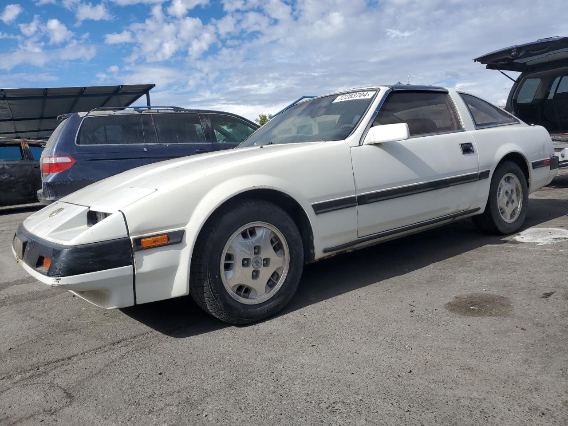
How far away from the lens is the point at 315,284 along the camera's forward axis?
11.4 ft

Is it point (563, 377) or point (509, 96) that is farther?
point (509, 96)

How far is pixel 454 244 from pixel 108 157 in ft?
13.2

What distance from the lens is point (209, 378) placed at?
2.14 m

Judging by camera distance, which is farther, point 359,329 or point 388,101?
point 388,101

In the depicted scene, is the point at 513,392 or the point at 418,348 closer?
the point at 513,392

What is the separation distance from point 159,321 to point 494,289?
7.05 ft

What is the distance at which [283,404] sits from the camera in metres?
1.89

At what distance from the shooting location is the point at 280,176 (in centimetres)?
285

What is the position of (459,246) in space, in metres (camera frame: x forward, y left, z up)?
(4.23, -1.58, -0.30)

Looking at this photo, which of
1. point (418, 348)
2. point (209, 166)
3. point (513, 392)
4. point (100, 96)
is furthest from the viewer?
point (100, 96)

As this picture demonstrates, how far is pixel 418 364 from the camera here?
2139mm

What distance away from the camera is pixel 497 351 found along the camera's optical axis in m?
2.22

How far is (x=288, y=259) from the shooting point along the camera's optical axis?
2881mm

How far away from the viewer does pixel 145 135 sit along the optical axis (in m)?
6.09

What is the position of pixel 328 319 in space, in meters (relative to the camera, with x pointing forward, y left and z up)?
(2.76, -0.26, -0.62)

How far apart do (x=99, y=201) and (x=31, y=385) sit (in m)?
0.99

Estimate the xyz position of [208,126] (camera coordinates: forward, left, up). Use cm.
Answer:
(654, 104, 119)

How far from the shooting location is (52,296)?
3551mm

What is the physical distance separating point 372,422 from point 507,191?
332 cm

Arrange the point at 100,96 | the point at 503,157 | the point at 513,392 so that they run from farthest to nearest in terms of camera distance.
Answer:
the point at 100,96, the point at 503,157, the point at 513,392

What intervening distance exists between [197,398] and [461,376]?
1.12 metres

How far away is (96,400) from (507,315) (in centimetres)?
215
